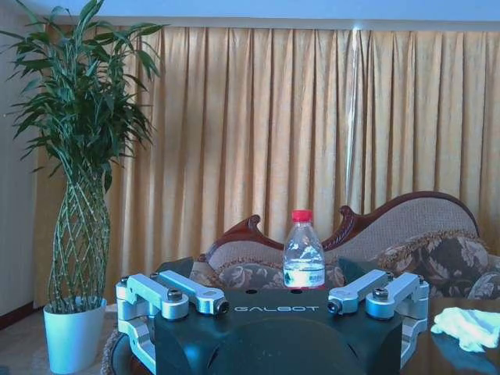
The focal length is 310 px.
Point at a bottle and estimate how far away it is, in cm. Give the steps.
Location: (303, 254)
Endpoints: (283, 249), (323, 249)
Apparent span = 323 - 283 = 40 px
Real span ~ 6.2 cm
Distance = focal length * real span / apparent span = 310 * 6.2 / 40 = 48.0 cm
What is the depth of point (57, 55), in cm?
165.9
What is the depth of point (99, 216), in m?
1.82
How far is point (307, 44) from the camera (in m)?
2.45
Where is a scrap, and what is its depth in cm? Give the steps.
Location: (469, 326)
Endpoints: (463, 349), (468, 310)
Apparent span = sqrt((468 - 463)**2 + (349 - 310)**2) = 39 px
Real span ~ 6.7 cm
Distance = focal length * real span / apparent span = 310 * 6.7 / 39 = 53.3 cm
